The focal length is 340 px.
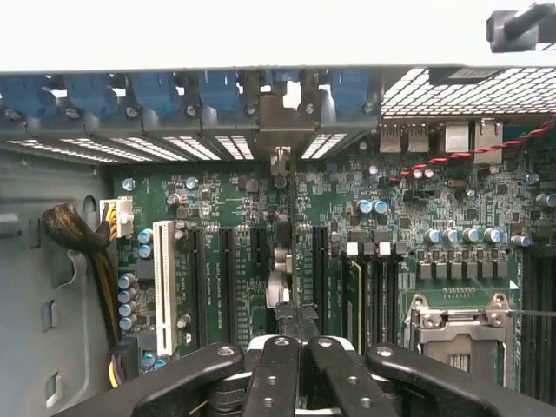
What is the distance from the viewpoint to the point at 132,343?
222 mm

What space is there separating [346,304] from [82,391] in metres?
0.167

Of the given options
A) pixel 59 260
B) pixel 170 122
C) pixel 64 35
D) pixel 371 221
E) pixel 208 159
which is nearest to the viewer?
pixel 64 35

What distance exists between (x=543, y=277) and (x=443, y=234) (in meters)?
0.076

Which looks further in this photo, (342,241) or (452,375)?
(342,241)

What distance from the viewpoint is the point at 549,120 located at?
0.199 m

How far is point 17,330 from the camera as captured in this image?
15.0cm

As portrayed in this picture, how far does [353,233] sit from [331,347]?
12.5cm

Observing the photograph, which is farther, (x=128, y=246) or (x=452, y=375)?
(x=128, y=246)

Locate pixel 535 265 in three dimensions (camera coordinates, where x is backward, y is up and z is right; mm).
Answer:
(-229, -36, 175)

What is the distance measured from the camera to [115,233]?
0.204 m

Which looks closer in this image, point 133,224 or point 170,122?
point 170,122

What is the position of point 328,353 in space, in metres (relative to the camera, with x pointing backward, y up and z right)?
(-0.103, -0.042, 0.016)

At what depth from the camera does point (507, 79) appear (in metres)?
0.133

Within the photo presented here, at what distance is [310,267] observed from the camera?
22.9 centimetres

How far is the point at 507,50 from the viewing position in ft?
0.255

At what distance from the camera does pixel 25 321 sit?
0.508 feet

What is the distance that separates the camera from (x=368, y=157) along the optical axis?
22.7cm

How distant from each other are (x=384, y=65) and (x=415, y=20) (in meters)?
0.012

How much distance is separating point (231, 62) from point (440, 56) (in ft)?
0.154

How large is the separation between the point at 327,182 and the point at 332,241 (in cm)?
3.9

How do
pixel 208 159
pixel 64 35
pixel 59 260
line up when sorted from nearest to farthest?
pixel 64 35 < pixel 59 260 < pixel 208 159

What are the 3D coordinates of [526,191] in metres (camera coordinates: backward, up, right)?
(-0.230, 0.015, 0.170)
